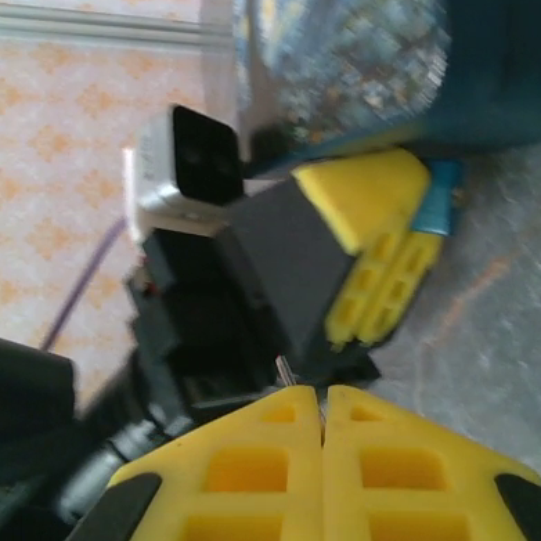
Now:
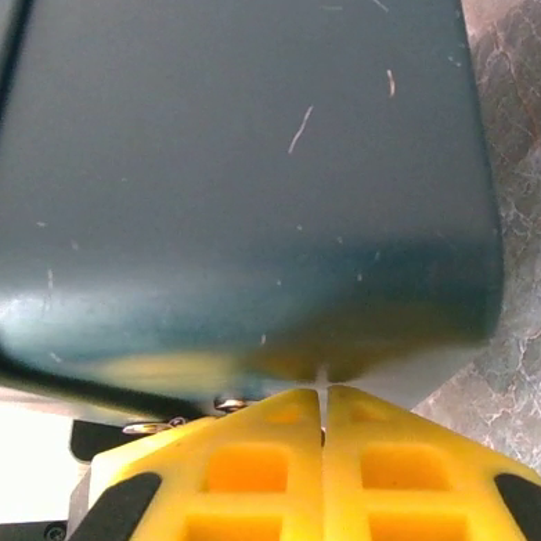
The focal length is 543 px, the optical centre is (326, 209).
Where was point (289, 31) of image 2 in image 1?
out of view
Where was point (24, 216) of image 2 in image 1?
out of view
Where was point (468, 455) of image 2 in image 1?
on the gripper
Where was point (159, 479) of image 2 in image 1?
on the gripper
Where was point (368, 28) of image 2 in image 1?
out of view
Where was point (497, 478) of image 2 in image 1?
on the gripper
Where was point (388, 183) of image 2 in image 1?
out of view
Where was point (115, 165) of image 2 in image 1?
out of view
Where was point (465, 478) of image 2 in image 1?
on the gripper
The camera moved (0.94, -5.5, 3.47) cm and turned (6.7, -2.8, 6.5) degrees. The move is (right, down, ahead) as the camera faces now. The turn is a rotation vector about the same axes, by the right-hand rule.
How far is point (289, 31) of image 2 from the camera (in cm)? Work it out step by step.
Same point in image 1: out of view, so can't triangulate
Depth ≈ 7.2 cm
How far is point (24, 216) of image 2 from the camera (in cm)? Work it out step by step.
Same point in image 1: out of view, so can't triangulate
Depth ≈ 6.1 cm
